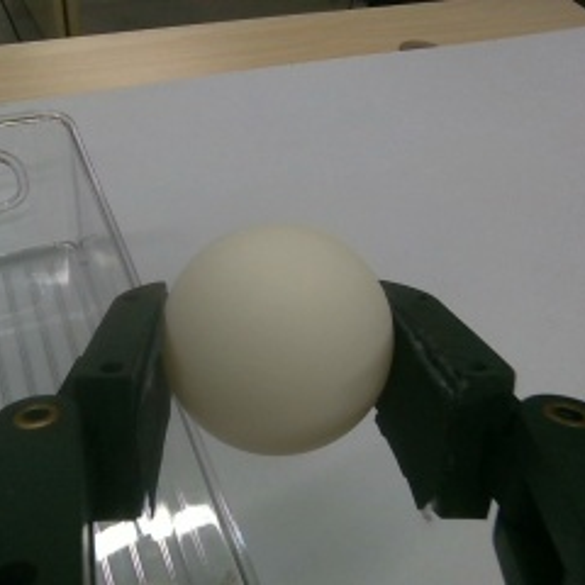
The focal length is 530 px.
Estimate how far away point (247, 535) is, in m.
0.19
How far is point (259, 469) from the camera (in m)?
0.21
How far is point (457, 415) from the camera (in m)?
0.06
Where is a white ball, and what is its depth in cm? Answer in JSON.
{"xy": [279, 313], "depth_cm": 7.1}
